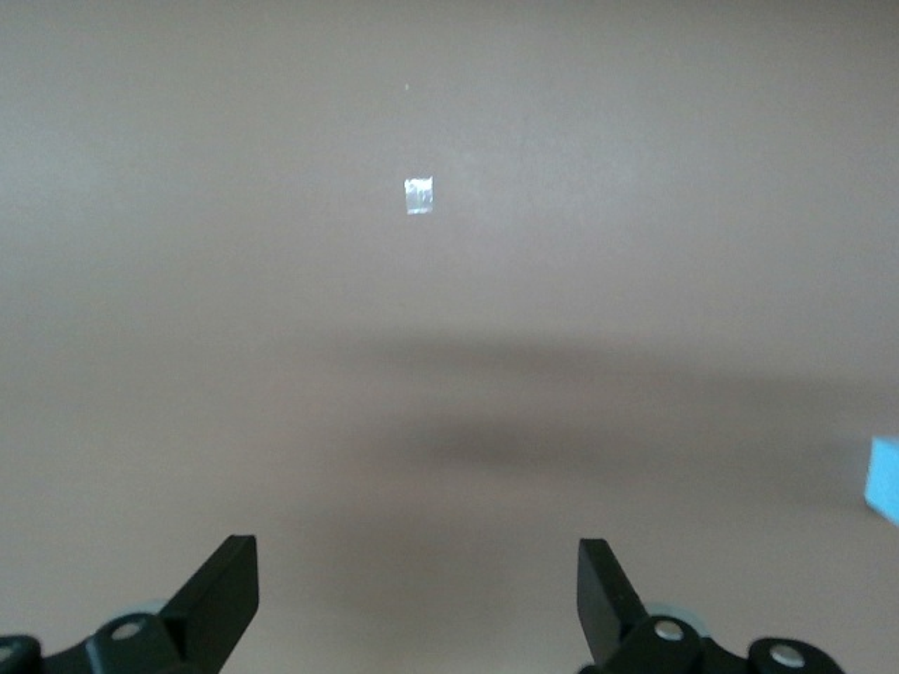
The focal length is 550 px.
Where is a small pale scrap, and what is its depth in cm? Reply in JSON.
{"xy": [419, 188], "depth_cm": 48.5}
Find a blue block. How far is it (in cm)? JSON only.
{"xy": [878, 490], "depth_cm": 49.4}
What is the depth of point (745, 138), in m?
0.447
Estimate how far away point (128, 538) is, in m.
0.593
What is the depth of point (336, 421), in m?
0.540
